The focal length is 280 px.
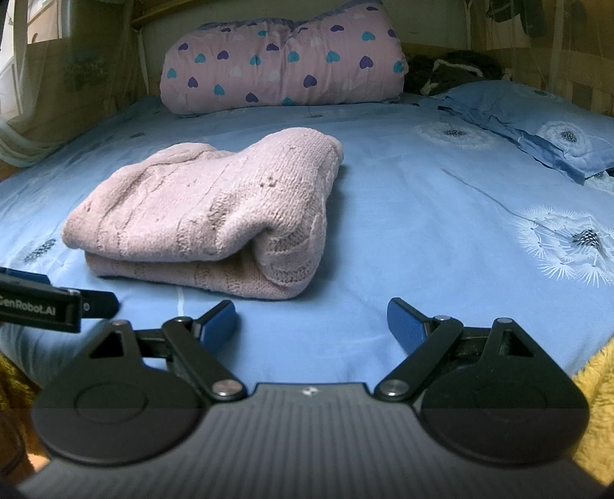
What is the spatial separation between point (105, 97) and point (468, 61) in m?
1.771

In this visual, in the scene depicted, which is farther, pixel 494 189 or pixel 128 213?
pixel 494 189

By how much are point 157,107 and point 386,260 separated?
1644 mm

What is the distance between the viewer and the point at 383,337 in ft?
0.448

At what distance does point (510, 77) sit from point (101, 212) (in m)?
1.378

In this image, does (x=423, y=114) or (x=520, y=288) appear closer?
(x=520, y=288)

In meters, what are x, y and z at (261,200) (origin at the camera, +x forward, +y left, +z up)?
(0.146, 0.026, 0.018)

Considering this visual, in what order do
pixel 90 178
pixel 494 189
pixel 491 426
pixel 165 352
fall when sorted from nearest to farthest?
pixel 491 426
pixel 165 352
pixel 494 189
pixel 90 178

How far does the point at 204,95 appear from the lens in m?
0.837

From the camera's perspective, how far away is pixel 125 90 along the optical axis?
118.9 centimetres

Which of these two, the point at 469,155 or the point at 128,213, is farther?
the point at 469,155

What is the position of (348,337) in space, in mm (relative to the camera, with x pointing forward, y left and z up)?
(139, -19, -52)

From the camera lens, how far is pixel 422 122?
572 mm

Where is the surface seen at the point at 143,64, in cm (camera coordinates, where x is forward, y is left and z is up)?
(126.0, 99.9, 101.7)

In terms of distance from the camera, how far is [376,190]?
281 millimetres

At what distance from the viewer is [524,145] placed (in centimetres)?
40.5

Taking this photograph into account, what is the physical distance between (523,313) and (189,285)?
21.0cm

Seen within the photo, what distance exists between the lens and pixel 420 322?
0.097m

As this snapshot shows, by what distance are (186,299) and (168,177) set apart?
10.8cm

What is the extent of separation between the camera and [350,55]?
72.5 centimetres

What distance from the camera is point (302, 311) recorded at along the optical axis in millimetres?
156

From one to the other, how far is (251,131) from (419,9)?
1.254 metres

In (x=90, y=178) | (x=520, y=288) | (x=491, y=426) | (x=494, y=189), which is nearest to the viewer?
(x=491, y=426)
